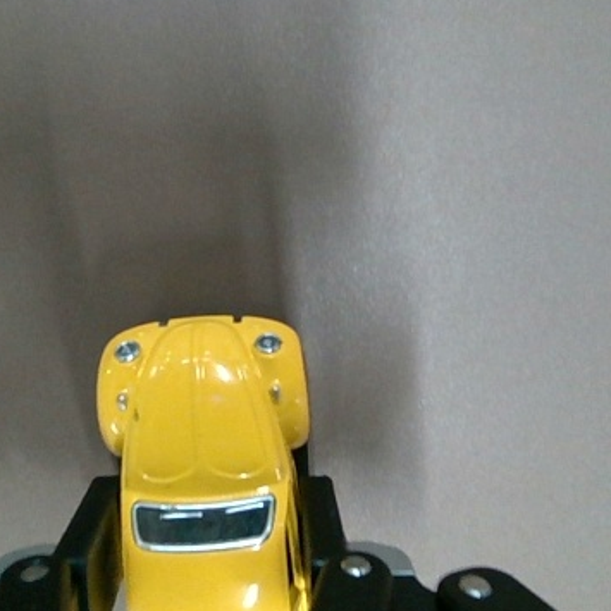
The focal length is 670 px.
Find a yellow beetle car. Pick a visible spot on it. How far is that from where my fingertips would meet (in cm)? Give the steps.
Where the fingertips would meet: pixel (213, 508), depth ≈ 16.4 cm
Yellow beetle car: pixel (202, 396), depth ≈ 13.7 cm
Forward = object depth - fingertip depth = 13.7 - 16.4 = -2.7 cm
Right of the fingertips ≈ 0.0 cm
Down from the fingertips ≈ -3.3 cm
Total distance = √(forward² + right² + down²) = √((-2.7)² + 0.0² + (-3.3)²) = 4.3 cm
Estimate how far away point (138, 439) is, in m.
0.136
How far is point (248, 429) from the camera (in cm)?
13.5
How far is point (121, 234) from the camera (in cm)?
15.8
